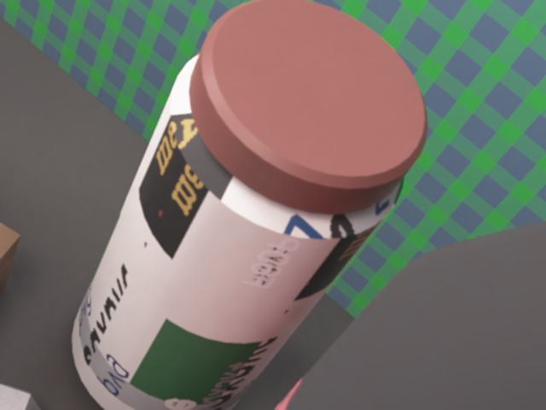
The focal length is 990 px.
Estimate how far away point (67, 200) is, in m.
0.380
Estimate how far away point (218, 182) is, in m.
0.236
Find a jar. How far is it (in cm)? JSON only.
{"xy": [246, 205], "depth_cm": 23.6}
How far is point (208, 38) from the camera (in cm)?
23.8
